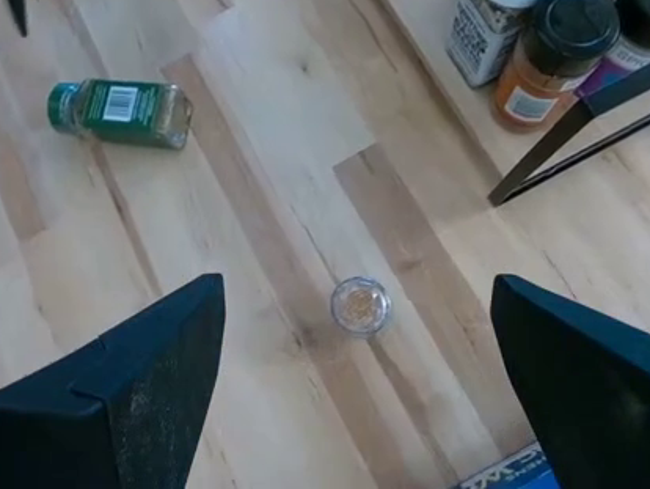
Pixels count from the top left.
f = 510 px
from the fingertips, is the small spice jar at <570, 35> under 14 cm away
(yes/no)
No
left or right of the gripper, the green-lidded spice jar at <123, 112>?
Left
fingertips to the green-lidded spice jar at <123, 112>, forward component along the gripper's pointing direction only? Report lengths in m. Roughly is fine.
0.30 m
